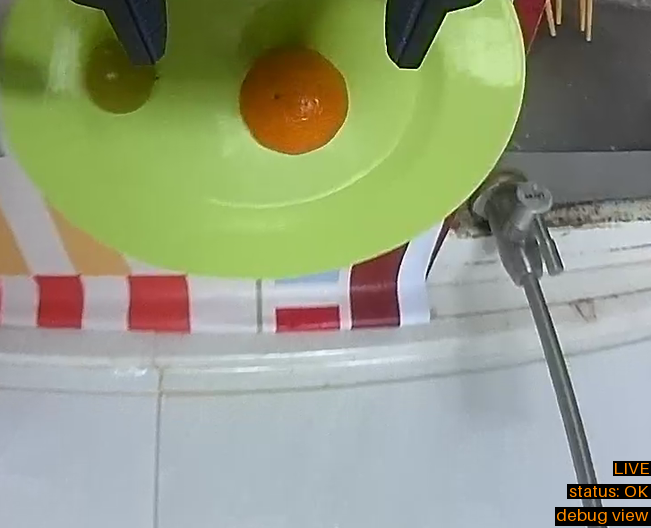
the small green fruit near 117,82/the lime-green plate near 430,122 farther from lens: The lime-green plate
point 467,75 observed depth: 21.3 cm
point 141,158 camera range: 24.2 cm
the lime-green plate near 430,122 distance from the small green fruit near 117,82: 13.6 cm
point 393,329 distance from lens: 36.4 cm
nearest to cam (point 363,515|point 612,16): Point 612,16
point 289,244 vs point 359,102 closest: Point 359,102
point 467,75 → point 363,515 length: 25.3 cm
